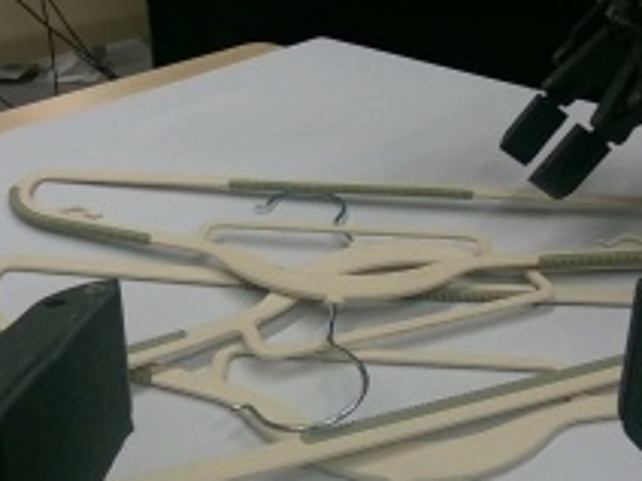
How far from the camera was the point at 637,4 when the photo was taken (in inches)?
13.99

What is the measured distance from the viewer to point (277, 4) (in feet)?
5.056

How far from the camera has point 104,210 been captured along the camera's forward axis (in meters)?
0.397

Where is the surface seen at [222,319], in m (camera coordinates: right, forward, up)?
(-0.046, 0.307, -0.037)

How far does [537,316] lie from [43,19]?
1.756m

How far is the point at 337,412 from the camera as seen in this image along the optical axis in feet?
0.853

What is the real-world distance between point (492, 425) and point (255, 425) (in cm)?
9.3

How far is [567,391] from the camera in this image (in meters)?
0.270

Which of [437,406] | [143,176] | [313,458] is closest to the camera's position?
[313,458]

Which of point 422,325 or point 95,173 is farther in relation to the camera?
point 95,173

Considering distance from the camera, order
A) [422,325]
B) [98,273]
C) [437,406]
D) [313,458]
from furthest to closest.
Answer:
[98,273] > [422,325] > [437,406] > [313,458]

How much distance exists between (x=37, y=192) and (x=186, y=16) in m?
1.237

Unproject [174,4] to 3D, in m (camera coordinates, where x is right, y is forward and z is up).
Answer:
(-0.334, 1.520, 0.536)

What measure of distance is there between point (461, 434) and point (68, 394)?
0.202m

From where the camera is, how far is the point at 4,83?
7.453 ft

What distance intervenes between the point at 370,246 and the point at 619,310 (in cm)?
13.2

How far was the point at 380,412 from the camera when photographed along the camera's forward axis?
0.260 m

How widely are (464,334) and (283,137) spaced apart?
0.814ft

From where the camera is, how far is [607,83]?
38.6 centimetres

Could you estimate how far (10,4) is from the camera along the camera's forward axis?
5.500ft

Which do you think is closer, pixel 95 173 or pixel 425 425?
pixel 425 425

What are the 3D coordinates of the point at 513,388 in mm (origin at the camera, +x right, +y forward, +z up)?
(80, 270, -62)

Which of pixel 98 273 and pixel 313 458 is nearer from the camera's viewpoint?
pixel 313 458
